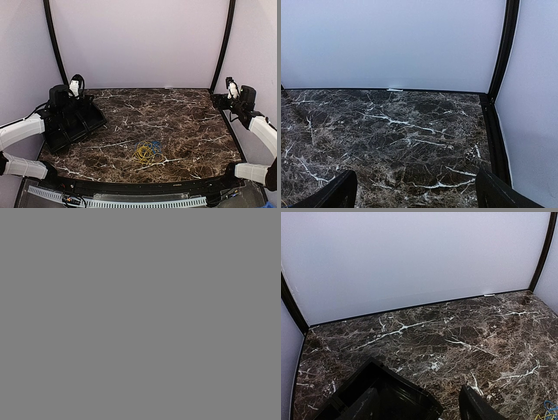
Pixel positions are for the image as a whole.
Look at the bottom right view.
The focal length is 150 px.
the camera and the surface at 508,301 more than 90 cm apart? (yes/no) No.
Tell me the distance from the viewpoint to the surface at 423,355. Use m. 0.389 m.
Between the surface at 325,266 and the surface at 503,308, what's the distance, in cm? 67.1 cm.
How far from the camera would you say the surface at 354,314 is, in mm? 525 mm.
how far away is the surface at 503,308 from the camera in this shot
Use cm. 54.2 cm.
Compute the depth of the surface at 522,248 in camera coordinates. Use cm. 52.8 cm.
